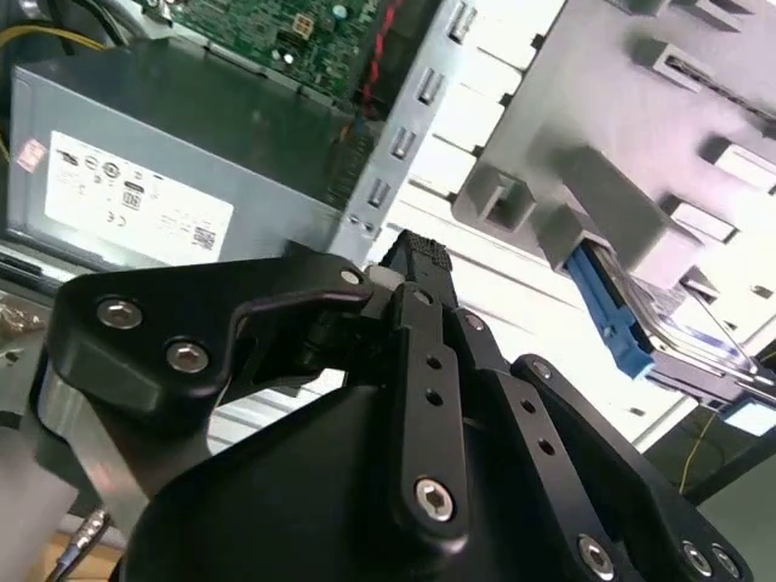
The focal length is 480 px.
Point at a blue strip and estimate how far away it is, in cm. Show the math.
Location: (612, 320)
Opposite edges: (593, 321), (623, 306)
Size in pixels = √((623 - 593)² + (321 - 306)²) = 34 px
Actual size ≈ 2.0 cm
Depth = focal length · actual size / size in pixels = 480 · 2.0 / 34 = 28.2 cm
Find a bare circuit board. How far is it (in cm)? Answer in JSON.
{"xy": [313, 41], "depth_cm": 30.2}
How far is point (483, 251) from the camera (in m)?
0.393
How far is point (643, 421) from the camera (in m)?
0.489
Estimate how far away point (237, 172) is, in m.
0.202
